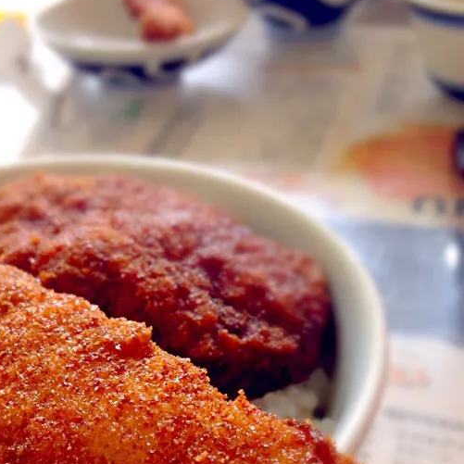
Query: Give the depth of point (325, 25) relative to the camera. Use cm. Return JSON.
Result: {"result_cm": 74}
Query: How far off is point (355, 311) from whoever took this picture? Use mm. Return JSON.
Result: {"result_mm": 443}
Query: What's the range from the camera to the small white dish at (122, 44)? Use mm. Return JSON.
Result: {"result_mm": 711}
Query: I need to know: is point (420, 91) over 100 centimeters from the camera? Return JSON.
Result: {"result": false}
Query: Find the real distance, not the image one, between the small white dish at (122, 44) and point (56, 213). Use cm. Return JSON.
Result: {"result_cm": 28}
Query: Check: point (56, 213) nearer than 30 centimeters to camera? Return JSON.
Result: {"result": false}
